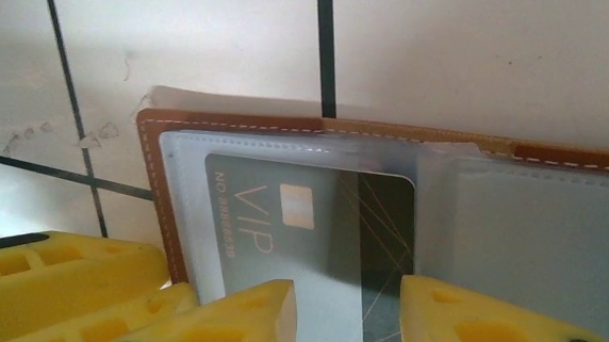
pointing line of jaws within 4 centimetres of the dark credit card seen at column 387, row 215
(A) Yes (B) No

(A)

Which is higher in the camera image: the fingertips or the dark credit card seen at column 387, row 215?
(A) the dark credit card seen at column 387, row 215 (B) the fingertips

(A)

